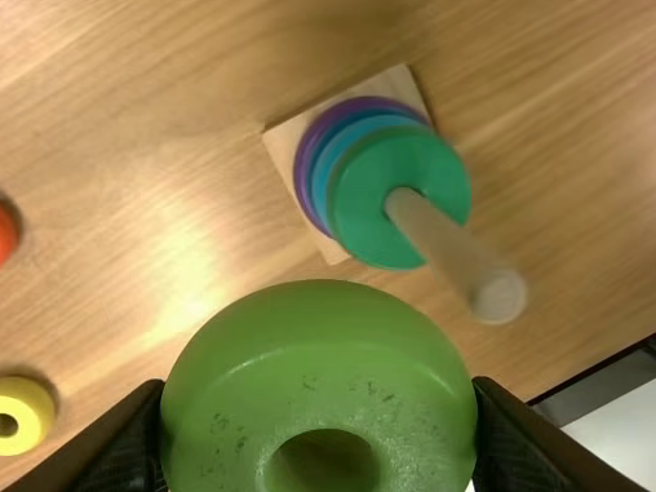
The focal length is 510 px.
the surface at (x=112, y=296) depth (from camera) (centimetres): 30
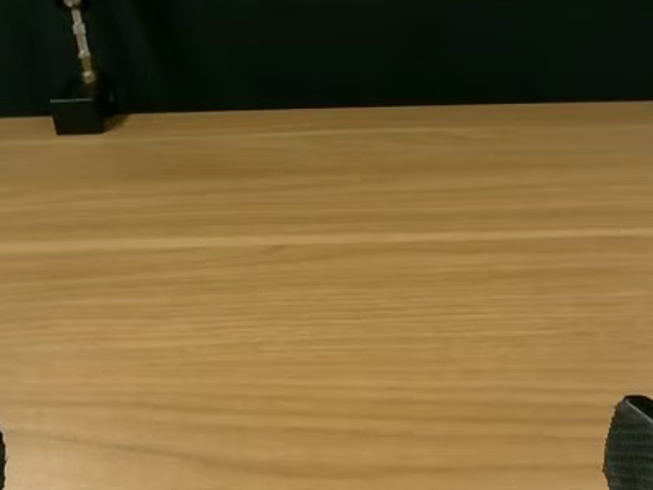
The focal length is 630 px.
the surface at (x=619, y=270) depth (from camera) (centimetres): 39
